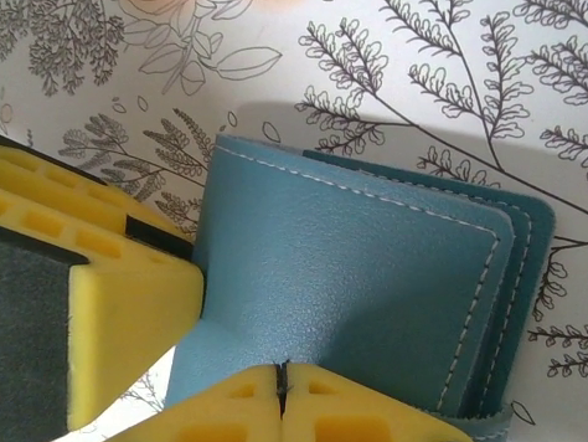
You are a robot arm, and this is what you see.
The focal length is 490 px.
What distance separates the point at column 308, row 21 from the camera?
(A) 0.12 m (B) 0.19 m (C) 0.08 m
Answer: (A) 0.12 m
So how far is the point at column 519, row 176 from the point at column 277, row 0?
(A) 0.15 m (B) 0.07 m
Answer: (B) 0.07 m
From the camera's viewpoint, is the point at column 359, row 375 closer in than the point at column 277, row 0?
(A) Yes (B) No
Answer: (A) Yes
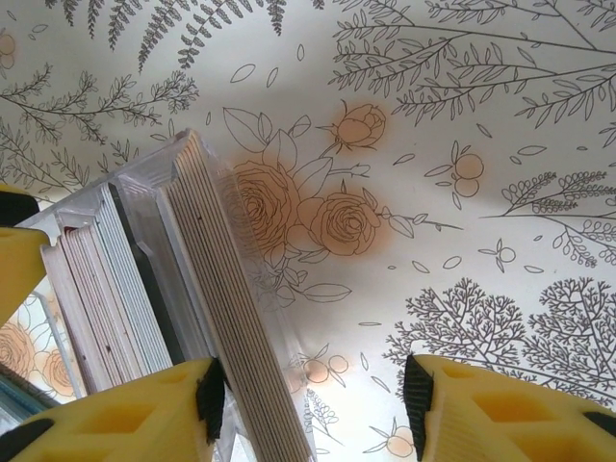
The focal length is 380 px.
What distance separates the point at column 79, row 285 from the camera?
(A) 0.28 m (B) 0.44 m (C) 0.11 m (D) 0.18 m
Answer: (C) 0.11 m
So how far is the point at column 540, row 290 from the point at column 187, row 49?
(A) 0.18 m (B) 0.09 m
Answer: (A) 0.18 m
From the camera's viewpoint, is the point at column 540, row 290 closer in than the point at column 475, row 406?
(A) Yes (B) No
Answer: (B) No
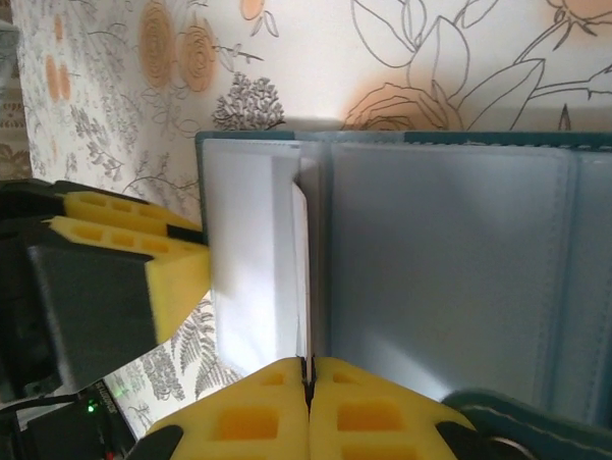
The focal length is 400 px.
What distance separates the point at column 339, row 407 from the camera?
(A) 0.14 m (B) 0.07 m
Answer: (B) 0.07 m
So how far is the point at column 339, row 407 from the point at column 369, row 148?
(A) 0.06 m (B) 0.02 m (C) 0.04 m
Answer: (A) 0.06 m
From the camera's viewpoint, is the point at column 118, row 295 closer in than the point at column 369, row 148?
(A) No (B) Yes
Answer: (A) No
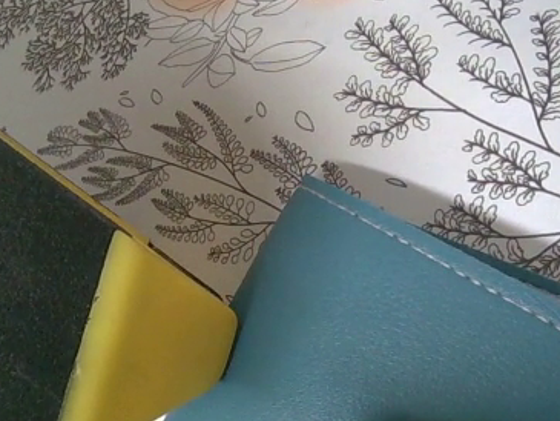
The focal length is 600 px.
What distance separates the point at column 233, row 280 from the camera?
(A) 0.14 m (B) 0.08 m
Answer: (A) 0.14 m
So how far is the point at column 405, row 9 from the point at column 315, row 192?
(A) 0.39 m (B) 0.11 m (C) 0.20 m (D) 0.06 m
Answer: (D) 0.06 m
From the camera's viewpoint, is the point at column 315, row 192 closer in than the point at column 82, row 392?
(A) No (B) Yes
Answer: (A) No
